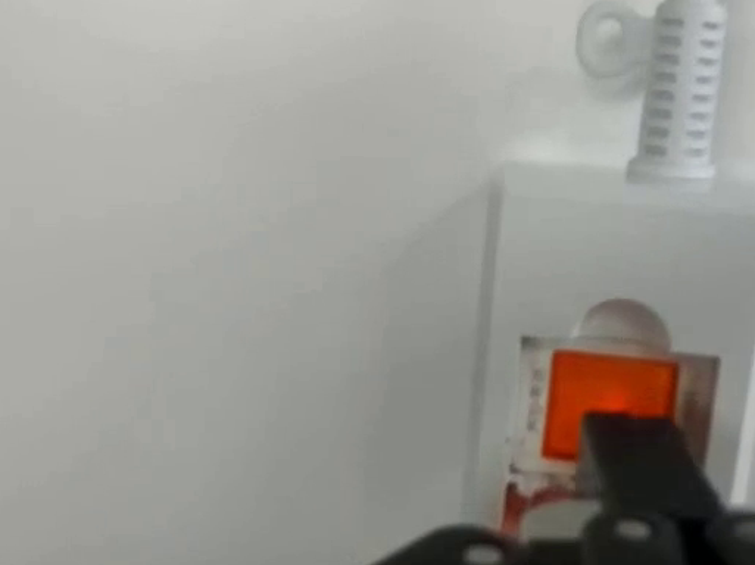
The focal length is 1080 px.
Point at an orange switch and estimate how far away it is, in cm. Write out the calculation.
Location: (601, 380)
Edge pixels: (548, 403), (673, 415)
Apparent size = √((673 - 548)² + (415 - 403)²) = 126 px
True size ≈ 2.1 cm
Depth = focal length × true size / apparent size = 1080 × 2.1 / 126 = 18.0 cm
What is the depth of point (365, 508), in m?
0.236
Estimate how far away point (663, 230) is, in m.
0.174
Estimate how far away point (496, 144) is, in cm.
21.2
